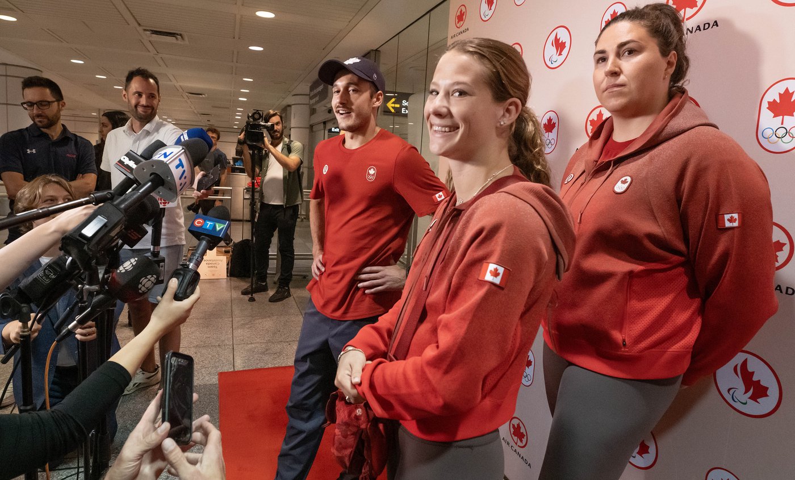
Checking the microphone near x=118, y=289 against the navy baseball cap near x=355, y=69, the farther from the camera turns out to be the navy baseball cap.
Checking pixel x=108, y=225 against pixel x=656, y=57, the farther from the camera turns out to be pixel x=656, y=57.
Checking pixel x=788, y=190 against the smartphone near x=178, y=396, the farther from the camera turns out to be pixel x=788, y=190.
